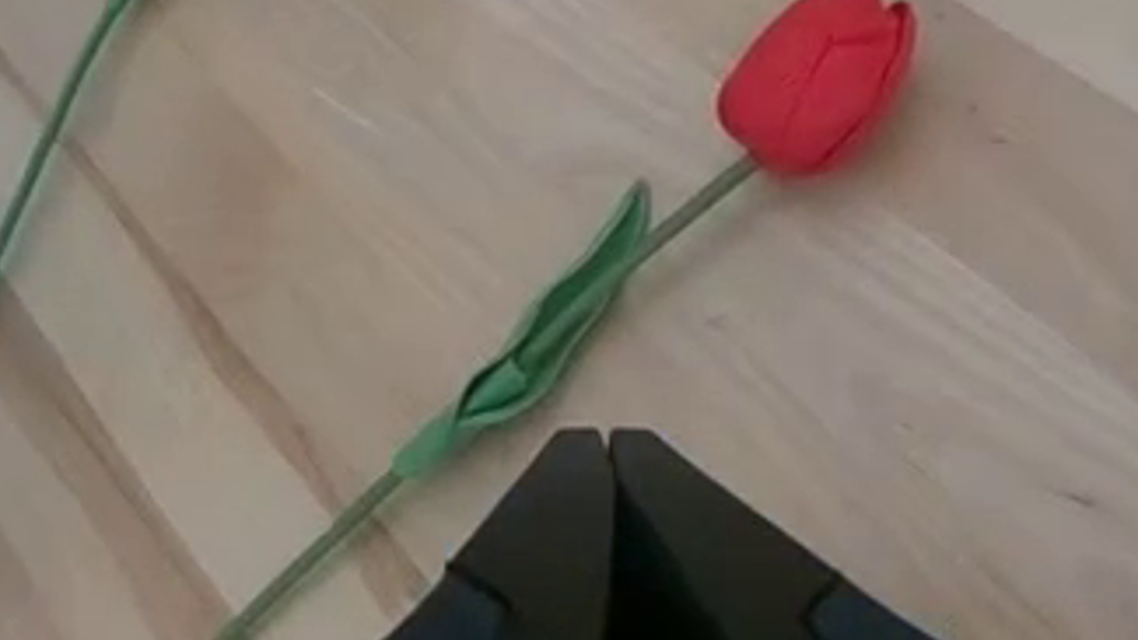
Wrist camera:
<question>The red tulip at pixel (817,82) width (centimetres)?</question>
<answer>3.1 centimetres.</answer>
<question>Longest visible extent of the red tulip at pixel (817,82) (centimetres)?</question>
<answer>4.4 centimetres.</answer>
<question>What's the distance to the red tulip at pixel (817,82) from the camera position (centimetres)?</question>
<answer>24.0 centimetres.</answer>
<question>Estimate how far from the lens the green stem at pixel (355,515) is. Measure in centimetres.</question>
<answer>28.9 centimetres.</answer>
